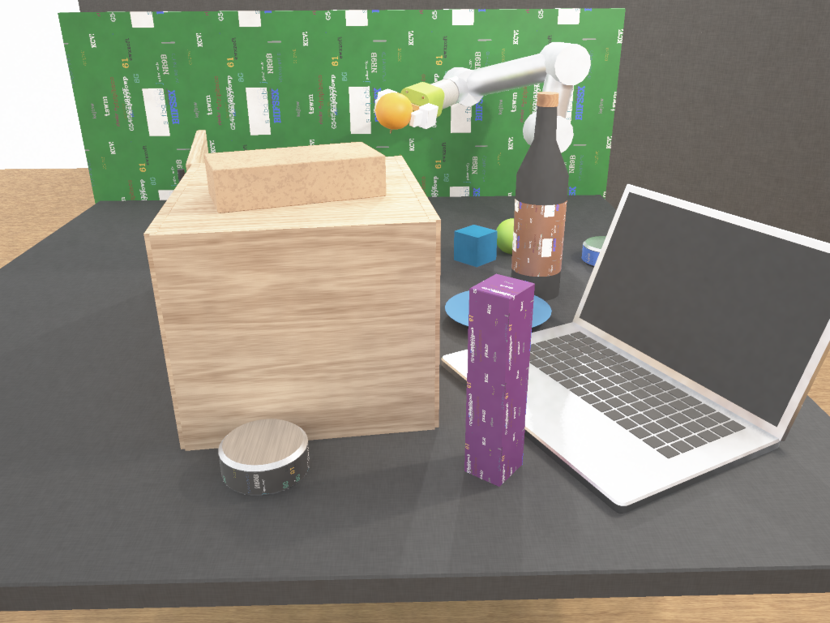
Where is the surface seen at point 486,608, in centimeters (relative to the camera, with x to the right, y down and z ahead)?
(15.1, 62.6, 147.2)

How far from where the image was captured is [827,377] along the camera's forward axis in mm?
2354

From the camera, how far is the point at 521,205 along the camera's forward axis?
3.356 ft

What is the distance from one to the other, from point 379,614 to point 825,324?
1.099 m

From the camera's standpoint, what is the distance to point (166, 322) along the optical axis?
660mm

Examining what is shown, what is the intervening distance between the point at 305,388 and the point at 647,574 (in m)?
0.358

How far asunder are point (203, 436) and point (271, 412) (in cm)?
7.4

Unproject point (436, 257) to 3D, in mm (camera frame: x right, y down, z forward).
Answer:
(21, -52, 675)

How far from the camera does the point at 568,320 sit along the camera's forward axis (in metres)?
1.002

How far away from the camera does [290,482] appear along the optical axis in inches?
25.81

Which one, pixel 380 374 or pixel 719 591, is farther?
pixel 380 374

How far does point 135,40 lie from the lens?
148.0 cm

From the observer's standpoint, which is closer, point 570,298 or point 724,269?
point 724,269

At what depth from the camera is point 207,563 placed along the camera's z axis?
22.64 inches

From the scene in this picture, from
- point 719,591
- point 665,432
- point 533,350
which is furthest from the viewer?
point 533,350

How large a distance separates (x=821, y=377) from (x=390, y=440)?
2.142m

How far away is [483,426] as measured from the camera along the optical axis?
0.648 m

